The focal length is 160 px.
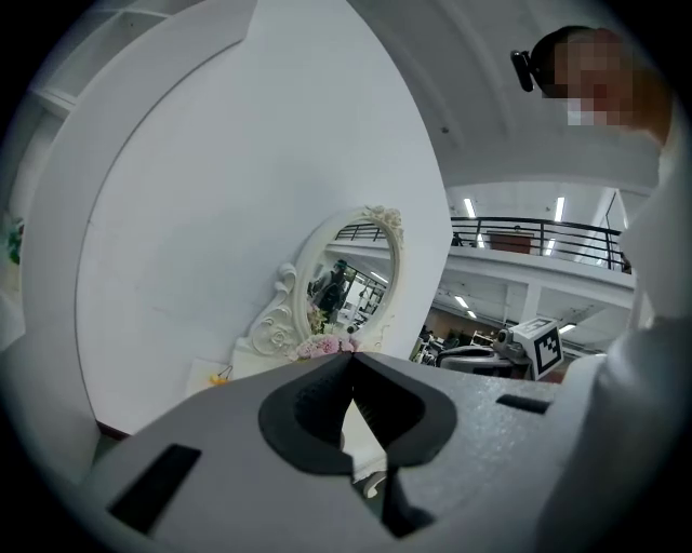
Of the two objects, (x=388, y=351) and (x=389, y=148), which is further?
(x=388, y=351)

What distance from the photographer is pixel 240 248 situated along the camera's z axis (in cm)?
44.7

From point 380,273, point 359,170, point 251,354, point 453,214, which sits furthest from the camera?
point 453,214

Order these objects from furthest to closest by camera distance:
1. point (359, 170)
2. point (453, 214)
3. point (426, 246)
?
point (453, 214)
point (426, 246)
point (359, 170)

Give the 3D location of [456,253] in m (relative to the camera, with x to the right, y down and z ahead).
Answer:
(2.017, -0.406, 2.690)

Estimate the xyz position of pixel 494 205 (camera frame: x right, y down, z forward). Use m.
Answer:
(3.467, -1.645, 2.917)

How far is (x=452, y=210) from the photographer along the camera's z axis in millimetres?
3870

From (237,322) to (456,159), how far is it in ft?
15.530

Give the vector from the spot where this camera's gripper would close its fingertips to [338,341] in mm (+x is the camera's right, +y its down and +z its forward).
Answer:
(-32, 131, 320)

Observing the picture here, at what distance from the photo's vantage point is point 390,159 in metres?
0.713

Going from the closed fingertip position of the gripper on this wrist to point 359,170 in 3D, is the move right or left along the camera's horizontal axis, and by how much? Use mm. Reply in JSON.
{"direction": "right", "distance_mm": 42}

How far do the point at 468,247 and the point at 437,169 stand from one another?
2.158 metres

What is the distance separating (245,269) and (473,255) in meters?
3.188

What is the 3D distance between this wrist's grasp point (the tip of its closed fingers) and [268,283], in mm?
488

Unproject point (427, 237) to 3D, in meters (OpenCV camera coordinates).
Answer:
(0.526, -0.252, 1.003)

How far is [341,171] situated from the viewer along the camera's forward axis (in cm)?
58.0

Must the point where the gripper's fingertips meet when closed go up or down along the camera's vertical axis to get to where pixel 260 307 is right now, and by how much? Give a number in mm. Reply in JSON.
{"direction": "down", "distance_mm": 56}

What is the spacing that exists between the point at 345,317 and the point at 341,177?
2.067 feet

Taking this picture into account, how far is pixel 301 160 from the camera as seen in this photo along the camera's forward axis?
0.492 m

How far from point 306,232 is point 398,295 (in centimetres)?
55.2

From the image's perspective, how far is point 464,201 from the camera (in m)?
3.439

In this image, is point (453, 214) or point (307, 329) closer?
point (307, 329)

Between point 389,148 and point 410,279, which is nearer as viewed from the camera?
point 389,148

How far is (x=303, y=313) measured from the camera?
539 millimetres

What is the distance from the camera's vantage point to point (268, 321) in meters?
0.485

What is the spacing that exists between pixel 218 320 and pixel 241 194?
401 mm

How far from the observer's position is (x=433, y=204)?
1002mm
